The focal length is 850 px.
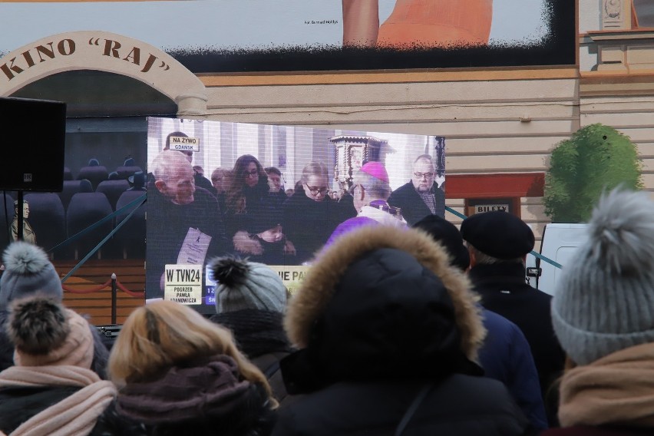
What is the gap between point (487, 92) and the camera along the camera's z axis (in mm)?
17875

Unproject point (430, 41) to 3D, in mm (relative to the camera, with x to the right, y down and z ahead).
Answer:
(2175, -3711, 18000)

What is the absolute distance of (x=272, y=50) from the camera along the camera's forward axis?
1820cm

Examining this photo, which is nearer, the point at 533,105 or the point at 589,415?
the point at 589,415

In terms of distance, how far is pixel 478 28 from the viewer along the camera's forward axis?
17.9 meters

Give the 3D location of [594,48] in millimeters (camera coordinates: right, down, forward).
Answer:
(5528, -3498, 17656)

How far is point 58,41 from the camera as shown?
57.1 ft

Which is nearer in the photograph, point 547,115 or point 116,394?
point 116,394

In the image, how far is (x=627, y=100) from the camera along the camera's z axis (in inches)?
696

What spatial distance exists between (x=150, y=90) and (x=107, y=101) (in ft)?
3.37

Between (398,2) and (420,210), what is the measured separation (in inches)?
395

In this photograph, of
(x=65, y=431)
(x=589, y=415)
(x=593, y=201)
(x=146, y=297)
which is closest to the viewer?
(x=589, y=415)

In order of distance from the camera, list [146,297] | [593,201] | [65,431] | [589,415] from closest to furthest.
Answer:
[589,415] → [65,431] → [146,297] → [593,201]

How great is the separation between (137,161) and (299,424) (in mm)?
16299

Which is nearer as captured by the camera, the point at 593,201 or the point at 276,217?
the point at 276,217

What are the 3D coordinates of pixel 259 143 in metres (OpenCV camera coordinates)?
(-0.69, -0.75, 8.69)

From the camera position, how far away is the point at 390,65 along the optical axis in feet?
59.1

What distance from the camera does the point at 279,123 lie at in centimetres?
1805

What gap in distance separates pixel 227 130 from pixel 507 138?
1054 cm

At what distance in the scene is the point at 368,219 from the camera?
9.02m

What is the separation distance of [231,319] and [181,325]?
73 centimetres

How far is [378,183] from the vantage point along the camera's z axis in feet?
29.3

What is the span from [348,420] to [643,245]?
699 mm
